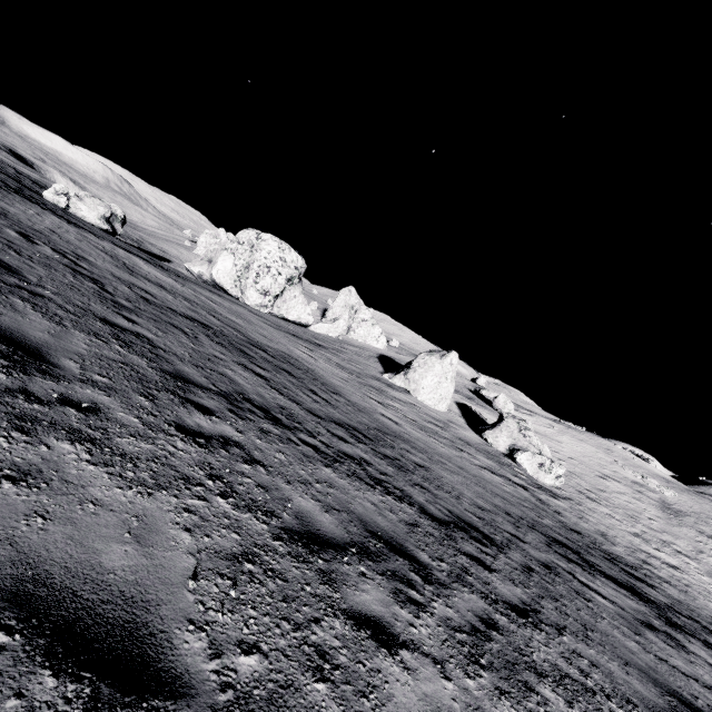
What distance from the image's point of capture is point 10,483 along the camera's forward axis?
8.63ft

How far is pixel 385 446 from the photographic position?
11.3 m

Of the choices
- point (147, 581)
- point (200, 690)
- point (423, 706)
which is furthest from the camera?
point (423, 706)

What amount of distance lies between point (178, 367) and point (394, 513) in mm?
5095

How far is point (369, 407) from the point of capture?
16.4 meters

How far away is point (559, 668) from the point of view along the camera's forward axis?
480 centimetres

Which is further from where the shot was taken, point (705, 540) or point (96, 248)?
point (705, 540)

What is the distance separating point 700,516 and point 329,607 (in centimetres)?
4674

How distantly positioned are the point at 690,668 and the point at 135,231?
75.8 m

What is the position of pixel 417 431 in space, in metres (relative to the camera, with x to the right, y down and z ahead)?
(3.05, 3.71, 17.58)

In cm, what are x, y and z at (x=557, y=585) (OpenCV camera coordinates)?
(462, 525, 814)

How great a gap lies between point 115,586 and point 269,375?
9.10m

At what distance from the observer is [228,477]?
441 centimetres

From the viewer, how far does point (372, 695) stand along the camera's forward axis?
2734 millimetres

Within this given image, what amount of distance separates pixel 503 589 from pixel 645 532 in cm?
2635

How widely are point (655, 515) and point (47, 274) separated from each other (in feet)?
132

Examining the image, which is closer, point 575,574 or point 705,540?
point 575,574

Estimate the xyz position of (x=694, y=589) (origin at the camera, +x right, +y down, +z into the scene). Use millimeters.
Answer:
(17619, 12122, 18516)

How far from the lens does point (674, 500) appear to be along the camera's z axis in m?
35.7

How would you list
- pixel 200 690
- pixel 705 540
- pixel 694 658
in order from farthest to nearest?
pixel 705 540 → pixel 694 658 → pixel 200 690

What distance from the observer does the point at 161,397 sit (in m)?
5.42

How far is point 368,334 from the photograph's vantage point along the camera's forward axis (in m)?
51.1

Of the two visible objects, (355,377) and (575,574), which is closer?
(575,574)
